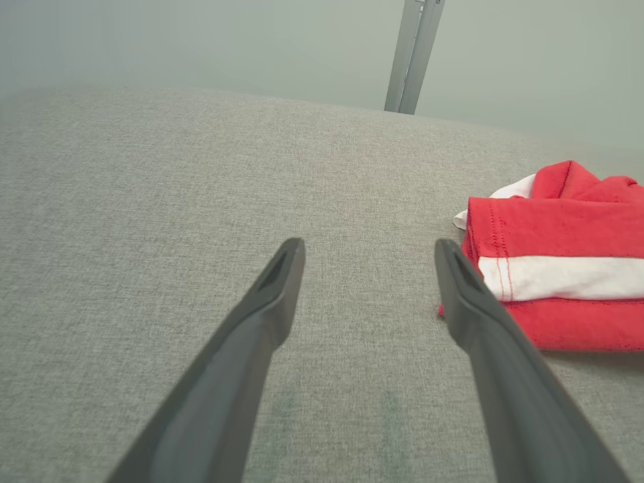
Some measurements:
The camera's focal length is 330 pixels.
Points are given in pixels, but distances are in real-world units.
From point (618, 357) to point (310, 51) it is 67.5 centimeters.
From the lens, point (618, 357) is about 17.0 centimeters away.
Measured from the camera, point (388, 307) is 18.4 centimeters away.
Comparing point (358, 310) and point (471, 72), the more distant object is point (471, 72).
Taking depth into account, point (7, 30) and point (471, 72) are 90.9 centimeters apart.
